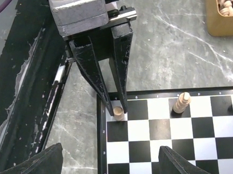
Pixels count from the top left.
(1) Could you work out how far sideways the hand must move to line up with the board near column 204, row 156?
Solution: 129 mm right
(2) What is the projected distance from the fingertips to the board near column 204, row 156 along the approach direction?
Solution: 97 mm
